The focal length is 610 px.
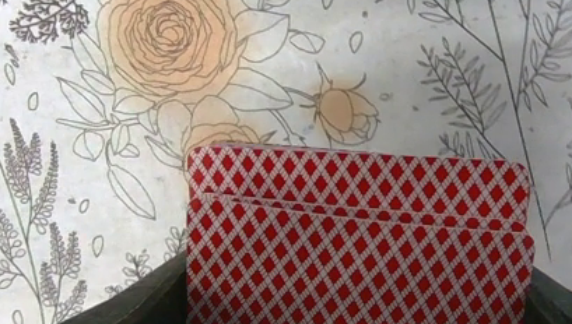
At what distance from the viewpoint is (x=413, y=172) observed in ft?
0.34

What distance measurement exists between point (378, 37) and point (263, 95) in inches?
1.51

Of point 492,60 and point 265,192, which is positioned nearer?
point 265,192

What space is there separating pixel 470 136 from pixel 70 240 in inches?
5.06

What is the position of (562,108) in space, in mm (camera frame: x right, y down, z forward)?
(84, -16, 177)

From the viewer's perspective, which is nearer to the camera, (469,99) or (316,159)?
(316,159)

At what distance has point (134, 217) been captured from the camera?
19.3 centimetres

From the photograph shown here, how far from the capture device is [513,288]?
0.10 meters

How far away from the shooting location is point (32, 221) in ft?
0.65

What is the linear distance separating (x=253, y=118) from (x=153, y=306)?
3.74 inches

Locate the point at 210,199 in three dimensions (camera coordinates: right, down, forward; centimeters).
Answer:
(-1.3, 0.7, 11.0)

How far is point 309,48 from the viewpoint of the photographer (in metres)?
0.18

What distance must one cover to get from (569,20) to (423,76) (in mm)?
46

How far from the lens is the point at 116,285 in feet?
0.65

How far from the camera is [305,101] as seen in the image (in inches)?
7.22

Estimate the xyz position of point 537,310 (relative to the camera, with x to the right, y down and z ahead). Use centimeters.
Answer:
(4.0, 2.4, 9.1)

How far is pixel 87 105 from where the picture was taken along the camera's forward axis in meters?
0.19

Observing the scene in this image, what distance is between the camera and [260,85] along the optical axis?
7.24 inches

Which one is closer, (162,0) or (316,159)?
(316,159)

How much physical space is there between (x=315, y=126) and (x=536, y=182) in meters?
0.07
